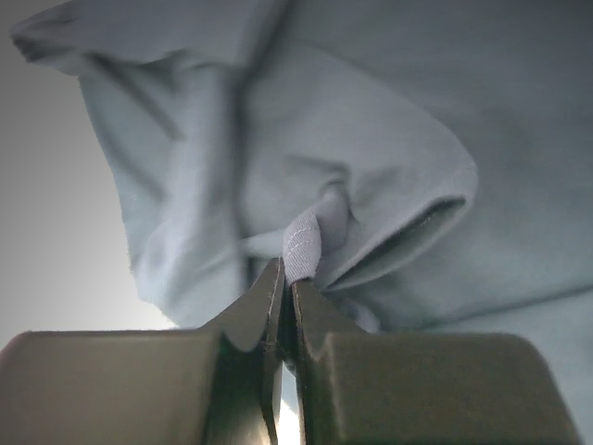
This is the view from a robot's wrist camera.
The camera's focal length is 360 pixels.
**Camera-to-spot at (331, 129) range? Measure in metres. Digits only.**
0.175

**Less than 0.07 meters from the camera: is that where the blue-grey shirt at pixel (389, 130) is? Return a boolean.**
False

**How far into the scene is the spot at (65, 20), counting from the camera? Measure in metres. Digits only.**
0.245

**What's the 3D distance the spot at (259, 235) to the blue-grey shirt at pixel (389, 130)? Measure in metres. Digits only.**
0.083

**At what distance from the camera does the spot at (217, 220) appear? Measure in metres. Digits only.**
0.189

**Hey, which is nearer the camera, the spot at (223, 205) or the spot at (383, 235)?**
spot at (383, 235)

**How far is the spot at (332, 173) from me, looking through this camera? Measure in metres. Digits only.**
0.178

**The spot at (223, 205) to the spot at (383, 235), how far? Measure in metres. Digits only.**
0.084

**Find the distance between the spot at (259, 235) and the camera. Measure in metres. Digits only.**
0.191

